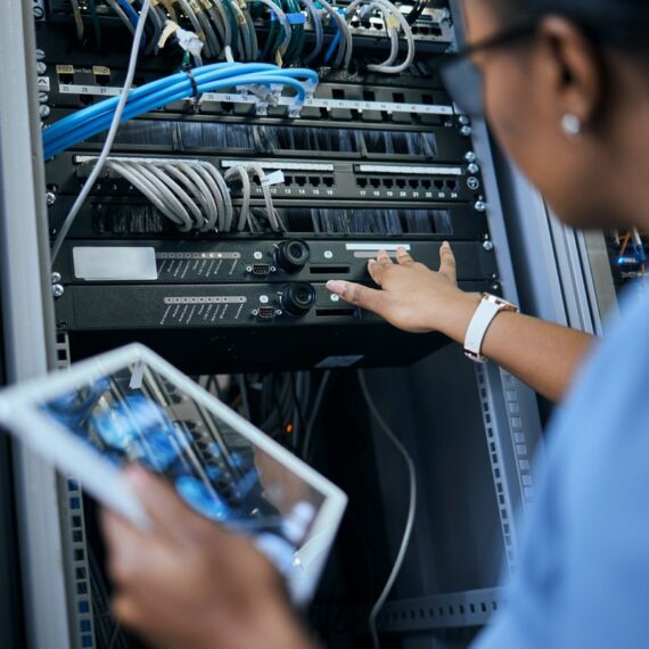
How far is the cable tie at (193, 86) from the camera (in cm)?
137.0
